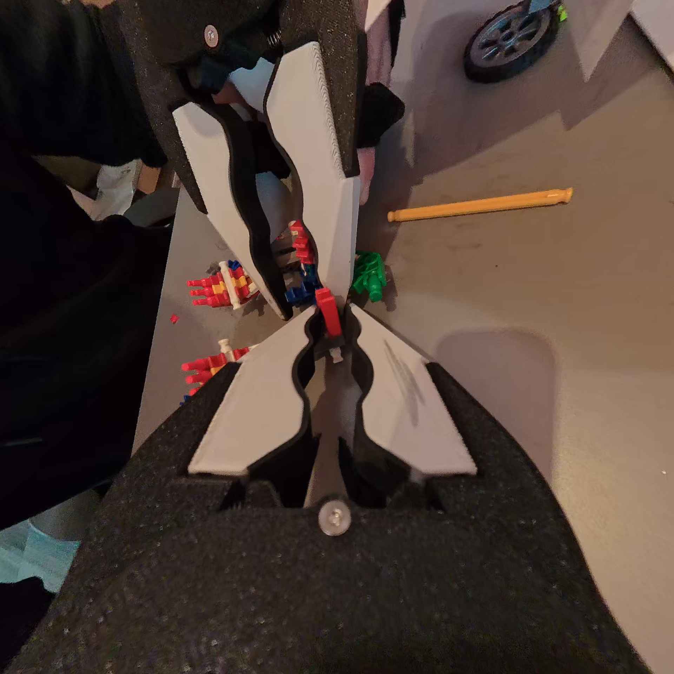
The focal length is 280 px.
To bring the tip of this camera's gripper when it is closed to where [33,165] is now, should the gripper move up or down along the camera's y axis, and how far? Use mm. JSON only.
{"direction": "up", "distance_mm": 142}

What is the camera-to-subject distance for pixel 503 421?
120mm

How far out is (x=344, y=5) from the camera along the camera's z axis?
0.279 feet

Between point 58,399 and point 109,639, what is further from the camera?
point 58,399

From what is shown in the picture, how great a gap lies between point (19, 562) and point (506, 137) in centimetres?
284.3

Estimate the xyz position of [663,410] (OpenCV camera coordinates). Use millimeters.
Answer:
(113, 25, 98)

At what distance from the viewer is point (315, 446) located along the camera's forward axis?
159mm

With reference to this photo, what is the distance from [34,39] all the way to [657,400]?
46.9cm

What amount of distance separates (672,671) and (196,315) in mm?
302

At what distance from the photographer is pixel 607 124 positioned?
5.10 inches

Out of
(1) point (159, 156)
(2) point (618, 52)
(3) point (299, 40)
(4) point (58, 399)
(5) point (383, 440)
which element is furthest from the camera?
(1) point (159, 156)

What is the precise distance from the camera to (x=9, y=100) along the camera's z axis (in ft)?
0.781

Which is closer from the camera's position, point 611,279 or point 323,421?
point 611,279

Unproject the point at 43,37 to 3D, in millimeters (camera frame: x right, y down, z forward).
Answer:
(-244, -249, 234)

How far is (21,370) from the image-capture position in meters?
0.220

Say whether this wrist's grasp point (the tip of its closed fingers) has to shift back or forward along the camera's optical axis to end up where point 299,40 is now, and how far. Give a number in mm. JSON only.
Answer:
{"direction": "back", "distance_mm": 59}

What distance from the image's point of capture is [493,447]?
0.068m

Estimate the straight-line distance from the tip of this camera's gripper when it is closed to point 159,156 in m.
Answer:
0.346

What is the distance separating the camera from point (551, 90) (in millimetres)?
146

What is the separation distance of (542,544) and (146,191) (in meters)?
2.572

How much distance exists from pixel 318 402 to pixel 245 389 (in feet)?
0.287

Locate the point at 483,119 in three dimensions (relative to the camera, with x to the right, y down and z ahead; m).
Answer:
(0.084, -0.124, 0.161)

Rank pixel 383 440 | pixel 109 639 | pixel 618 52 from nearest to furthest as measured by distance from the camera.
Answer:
pixel 109 639 < pixel 383 440 < pixel 618 52

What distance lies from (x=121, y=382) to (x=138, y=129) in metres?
0.266

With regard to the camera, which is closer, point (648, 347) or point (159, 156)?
point (648, 347)

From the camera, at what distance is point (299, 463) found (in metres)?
0.072

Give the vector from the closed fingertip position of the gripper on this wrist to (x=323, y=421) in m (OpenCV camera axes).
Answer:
(-0.008, 0.063, 0.009)
